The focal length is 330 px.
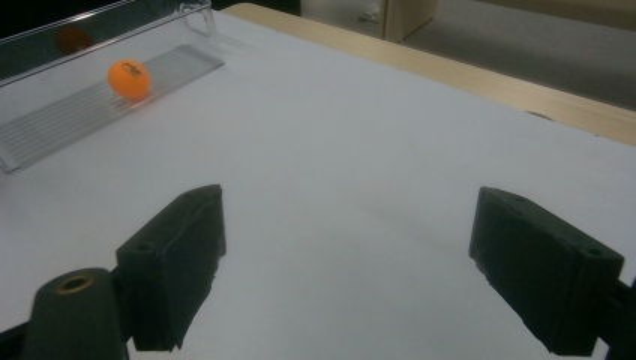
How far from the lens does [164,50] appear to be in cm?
44.1

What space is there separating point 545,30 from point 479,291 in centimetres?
229.1

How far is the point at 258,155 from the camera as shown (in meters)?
0.30

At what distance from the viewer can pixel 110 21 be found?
37.8cm

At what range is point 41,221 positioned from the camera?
257mm

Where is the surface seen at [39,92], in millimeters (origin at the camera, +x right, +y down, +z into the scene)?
(-306, -97, 357)

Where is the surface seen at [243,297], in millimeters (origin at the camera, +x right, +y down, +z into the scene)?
(-47, 75, 207)

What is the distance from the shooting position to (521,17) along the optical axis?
6.631ft

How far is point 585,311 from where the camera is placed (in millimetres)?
65

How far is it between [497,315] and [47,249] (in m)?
0.31

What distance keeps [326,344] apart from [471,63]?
1.85 meters

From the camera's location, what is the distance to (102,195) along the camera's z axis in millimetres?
272

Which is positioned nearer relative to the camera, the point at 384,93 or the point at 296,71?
the point at 384,93

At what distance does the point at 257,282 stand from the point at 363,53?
0.36 metres

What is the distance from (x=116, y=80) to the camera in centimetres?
33.6

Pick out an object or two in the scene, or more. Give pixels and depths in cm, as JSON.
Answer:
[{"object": "ball", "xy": [128, 80], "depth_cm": 33.8}]

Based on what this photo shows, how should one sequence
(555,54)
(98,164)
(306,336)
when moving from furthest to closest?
(555,54), (98,164), (306,336)

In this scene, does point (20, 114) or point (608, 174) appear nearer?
point (608, 174)
